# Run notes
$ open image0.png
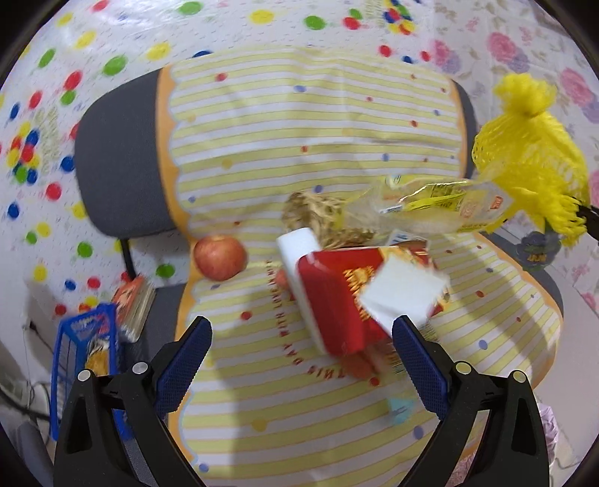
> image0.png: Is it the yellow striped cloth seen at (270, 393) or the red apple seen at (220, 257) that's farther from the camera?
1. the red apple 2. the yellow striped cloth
1.
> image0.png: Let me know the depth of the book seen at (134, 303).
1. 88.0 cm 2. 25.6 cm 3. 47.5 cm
2.
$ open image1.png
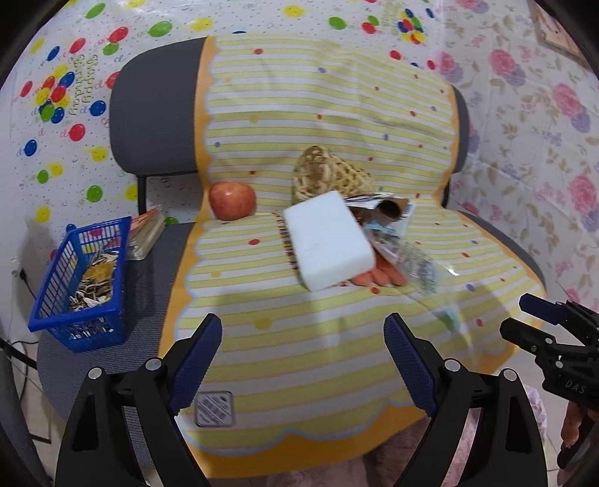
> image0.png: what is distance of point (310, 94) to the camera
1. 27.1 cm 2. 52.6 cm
1.
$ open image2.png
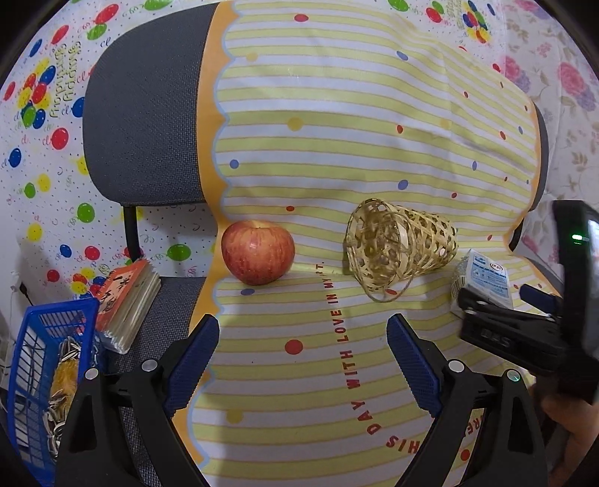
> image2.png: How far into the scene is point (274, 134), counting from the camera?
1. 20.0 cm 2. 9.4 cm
1.
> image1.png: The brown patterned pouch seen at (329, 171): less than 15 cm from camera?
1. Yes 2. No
2.
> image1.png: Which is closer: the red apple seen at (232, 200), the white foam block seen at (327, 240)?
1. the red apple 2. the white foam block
2.
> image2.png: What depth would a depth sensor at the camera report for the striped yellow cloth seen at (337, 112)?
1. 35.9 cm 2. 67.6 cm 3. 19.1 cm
3.
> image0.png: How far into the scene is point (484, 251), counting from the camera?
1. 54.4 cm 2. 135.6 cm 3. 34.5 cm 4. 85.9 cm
3.
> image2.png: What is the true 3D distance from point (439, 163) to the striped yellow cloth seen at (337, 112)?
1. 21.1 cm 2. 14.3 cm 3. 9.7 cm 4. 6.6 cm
2.
